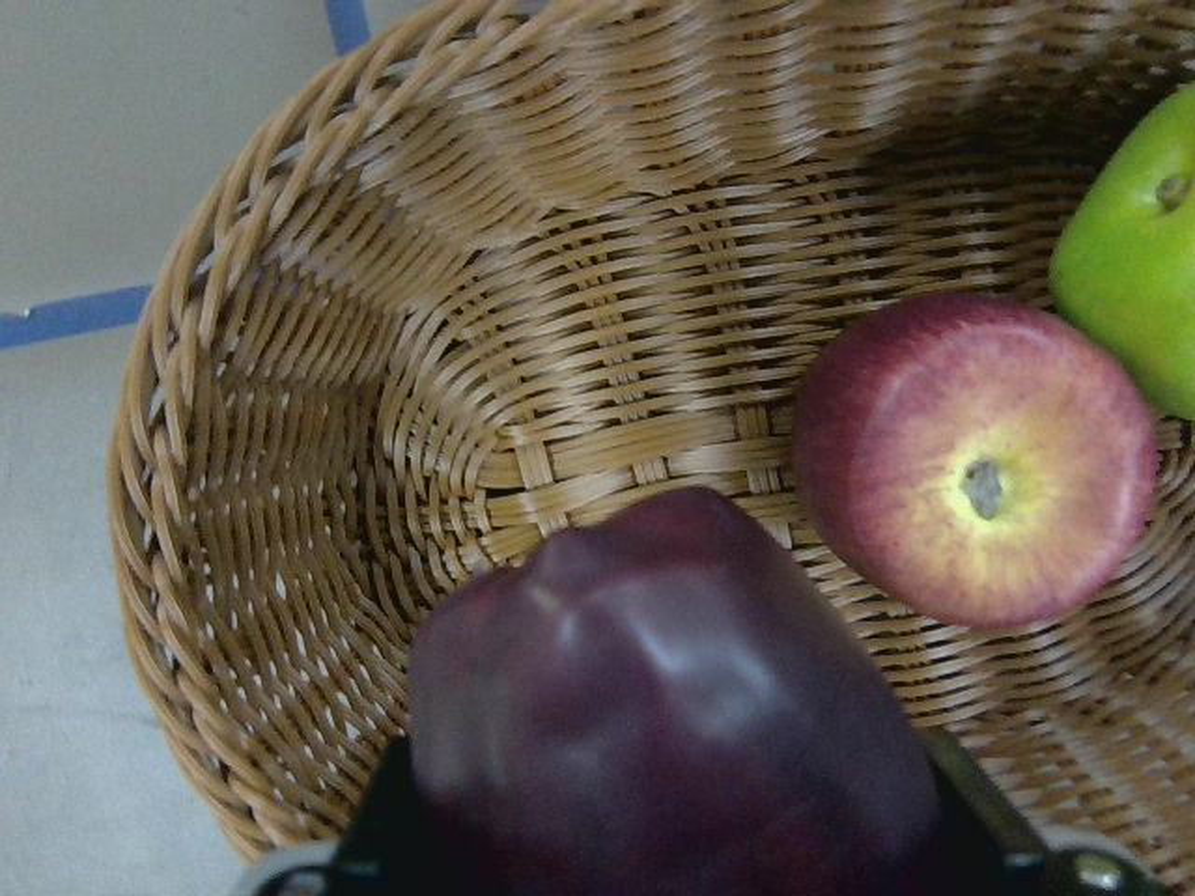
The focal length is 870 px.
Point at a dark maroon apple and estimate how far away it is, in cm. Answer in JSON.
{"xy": [648, 714], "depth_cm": 12.1}
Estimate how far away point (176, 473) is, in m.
0.186
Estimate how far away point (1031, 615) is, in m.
0.186
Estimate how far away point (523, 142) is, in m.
0.207
